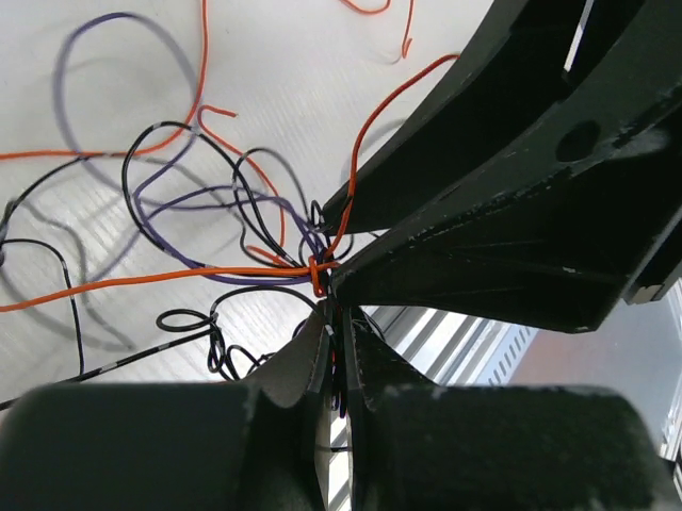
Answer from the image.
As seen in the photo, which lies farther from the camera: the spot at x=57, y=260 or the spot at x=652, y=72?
the spot at x=57, y=260

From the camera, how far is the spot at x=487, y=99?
about 126 mm

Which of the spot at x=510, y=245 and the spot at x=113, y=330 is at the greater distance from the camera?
the spot at x=113, y=330

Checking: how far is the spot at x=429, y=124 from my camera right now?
about 133 mm

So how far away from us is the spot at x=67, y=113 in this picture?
about 189 mm

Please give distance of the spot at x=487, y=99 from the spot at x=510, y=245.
about 47 mm

